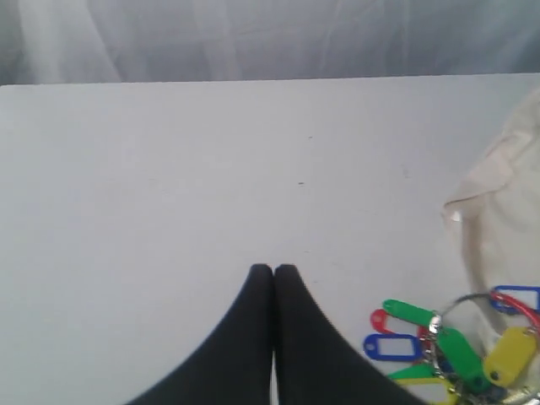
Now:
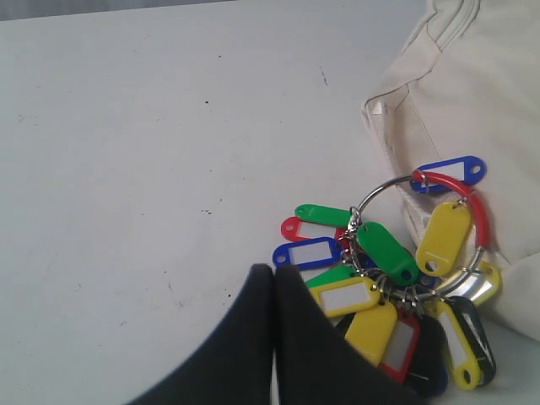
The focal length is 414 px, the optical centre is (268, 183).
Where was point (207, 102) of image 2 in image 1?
[301, 183]
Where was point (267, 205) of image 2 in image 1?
[357, 295]
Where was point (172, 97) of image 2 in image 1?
[273, 178]
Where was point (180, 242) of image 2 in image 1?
hidden
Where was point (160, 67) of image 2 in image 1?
[262, 147]
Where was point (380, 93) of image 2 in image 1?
[458, 198]
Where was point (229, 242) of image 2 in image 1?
hidden
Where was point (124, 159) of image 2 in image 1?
[237, 235]
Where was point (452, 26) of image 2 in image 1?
[529, 155]
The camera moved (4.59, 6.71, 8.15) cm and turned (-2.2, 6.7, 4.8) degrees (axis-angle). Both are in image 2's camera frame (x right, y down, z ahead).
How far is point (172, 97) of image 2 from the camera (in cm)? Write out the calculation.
In image 1: (273, 178)
Lens distortion: small
Without the rotation = (273, 178) rotated by (2.2, -6.7, -4.8) degrees = (223, 164)
Disparity in y = 164 − 97 = 67 px
Pixels from centre = 164 − 183 = -19 px
Depth = (focal length × move down − pixels from centre × move ahead) / disparity = (414 × 6.71 − (-19) × 8.15) / 67 = (2777.94 − (-154.85)) / 67 = 2932.79 / 67 = 43.8 cm
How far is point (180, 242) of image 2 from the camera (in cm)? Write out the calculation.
In image 1: hidden, so can't triangulate
Depth ≈ 30.0 cm
